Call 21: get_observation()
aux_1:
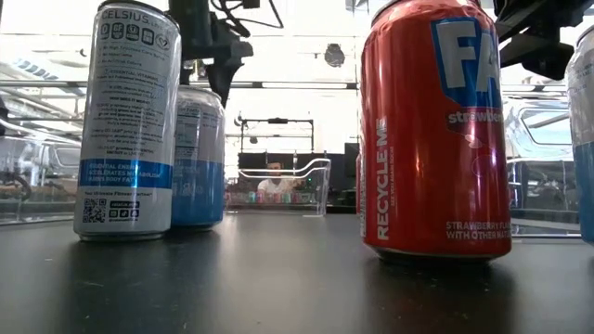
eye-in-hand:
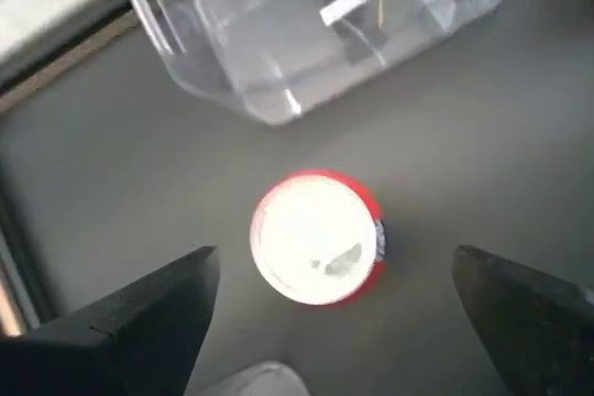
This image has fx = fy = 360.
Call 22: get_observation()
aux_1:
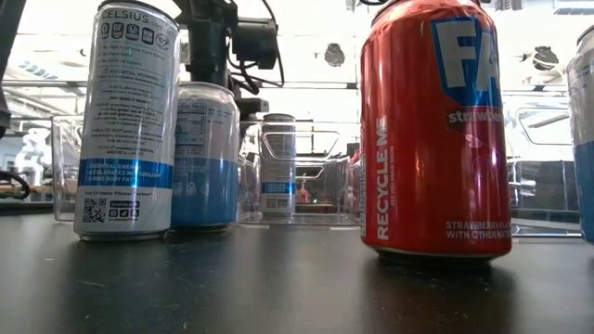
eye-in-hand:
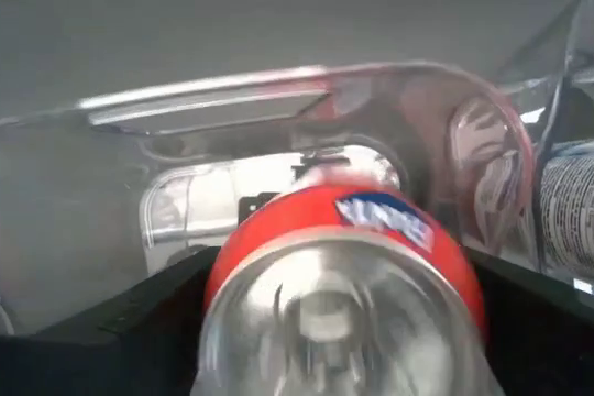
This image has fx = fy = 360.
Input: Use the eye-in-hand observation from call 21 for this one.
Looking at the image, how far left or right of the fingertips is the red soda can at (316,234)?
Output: Left by 0.2 in.
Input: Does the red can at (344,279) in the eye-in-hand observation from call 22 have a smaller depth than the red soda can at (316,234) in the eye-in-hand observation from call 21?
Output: Yes.
